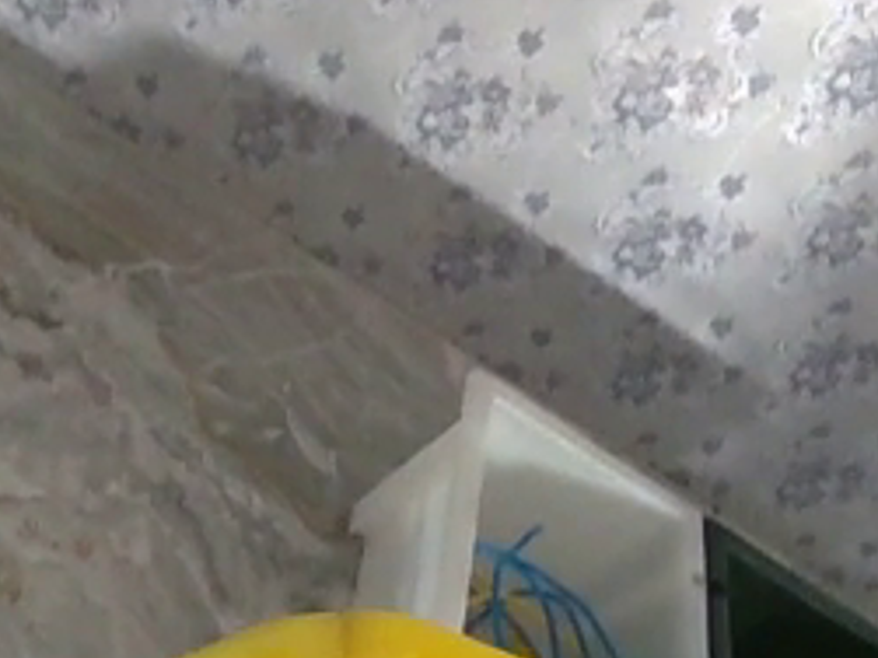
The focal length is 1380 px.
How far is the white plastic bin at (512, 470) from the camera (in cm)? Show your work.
Physical size ≈ 13.0 cm
Opposite edges: (390, 477), (705, 594)
Size in the image = √((705 - 390)² + (594 - 477)²) = 336 px
Depth = focal length × physical size / size in the image = 1380 × 13.0 / 336 = 53.4 cm
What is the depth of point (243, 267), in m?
0.61
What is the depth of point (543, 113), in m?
0.60
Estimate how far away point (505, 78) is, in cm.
59.4
